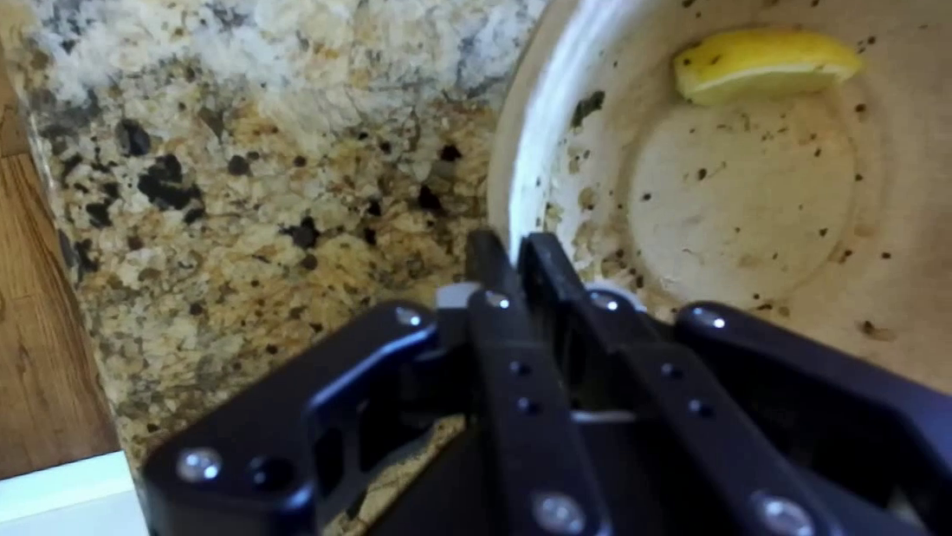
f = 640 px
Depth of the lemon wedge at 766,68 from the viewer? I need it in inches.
Roughly 7.6 inches
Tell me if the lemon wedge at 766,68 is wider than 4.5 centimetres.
Nope
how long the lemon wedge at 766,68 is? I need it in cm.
Roughly 5.6 centimetres
